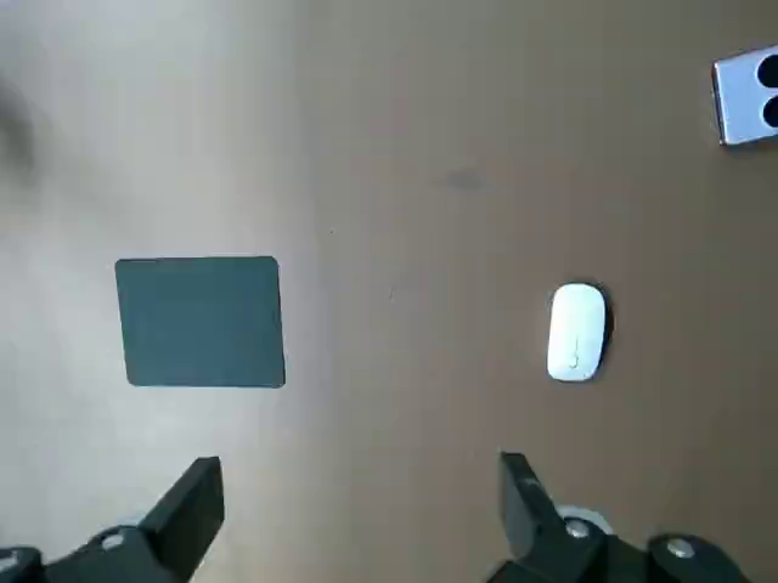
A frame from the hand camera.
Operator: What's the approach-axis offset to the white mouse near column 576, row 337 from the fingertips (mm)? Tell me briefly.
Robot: The white mouse near column 576, row 337: 364 mm.
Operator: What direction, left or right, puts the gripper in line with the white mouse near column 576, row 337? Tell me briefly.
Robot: Right, I think.
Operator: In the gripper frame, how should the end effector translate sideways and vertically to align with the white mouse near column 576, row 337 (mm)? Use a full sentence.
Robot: It's 213 mm right and 36 mm down in the gripper's frame.
